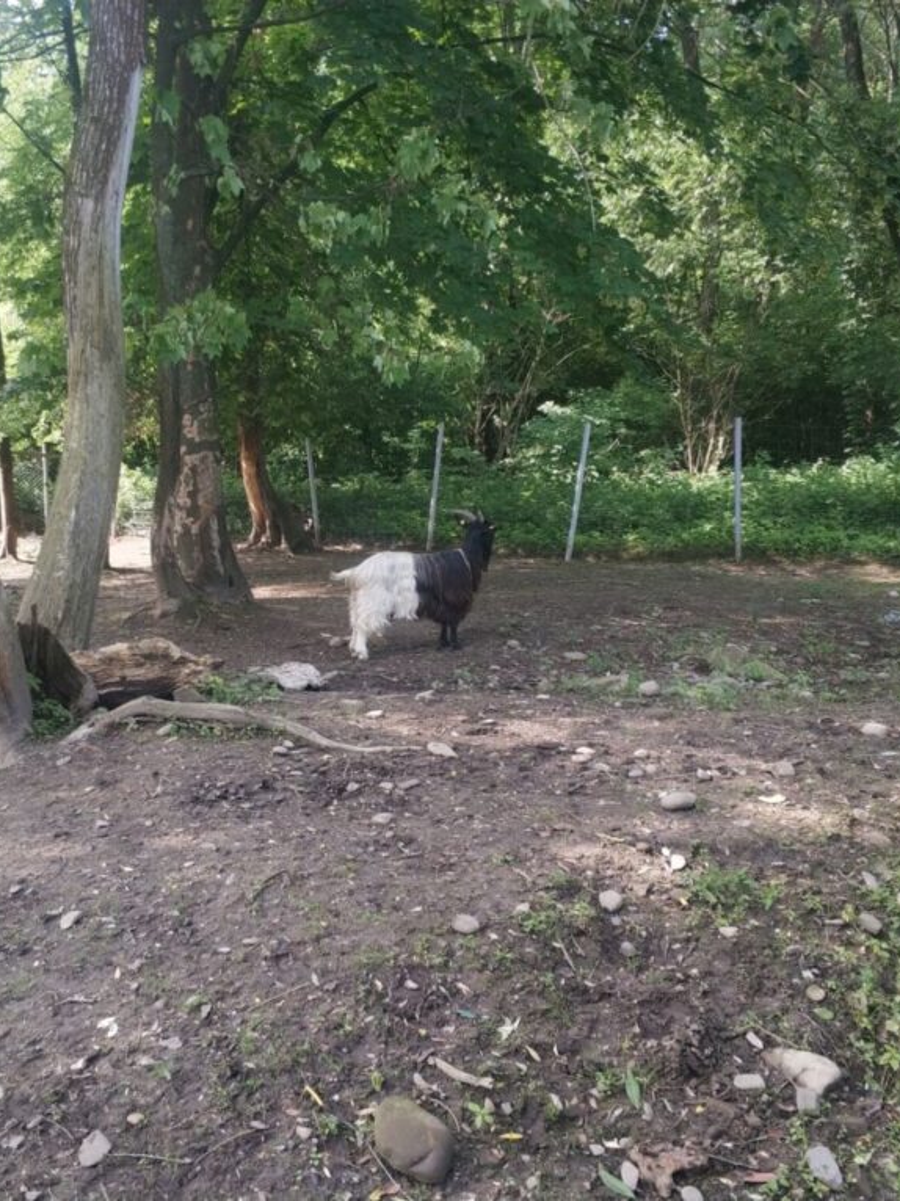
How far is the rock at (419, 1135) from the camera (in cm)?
254.0
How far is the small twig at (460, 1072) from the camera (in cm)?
294.5
